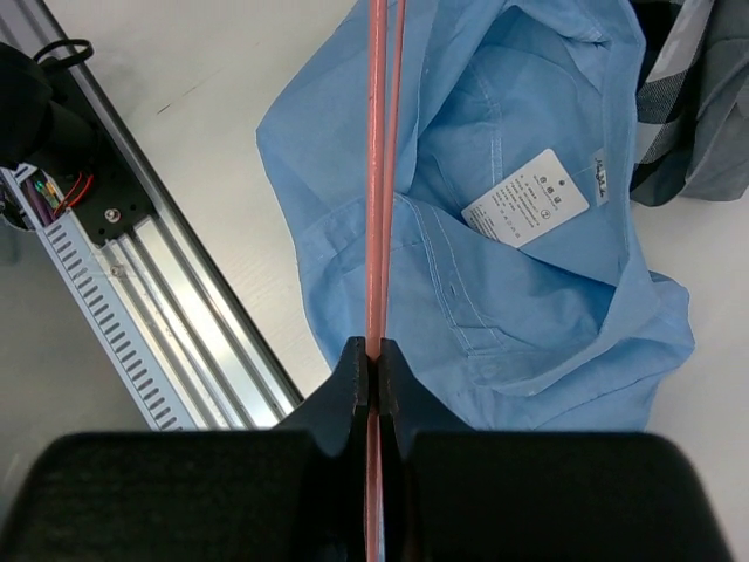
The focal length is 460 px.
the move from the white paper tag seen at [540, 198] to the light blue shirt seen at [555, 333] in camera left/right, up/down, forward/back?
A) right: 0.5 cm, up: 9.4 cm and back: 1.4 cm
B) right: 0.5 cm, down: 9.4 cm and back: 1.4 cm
B
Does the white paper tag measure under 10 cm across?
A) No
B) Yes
B
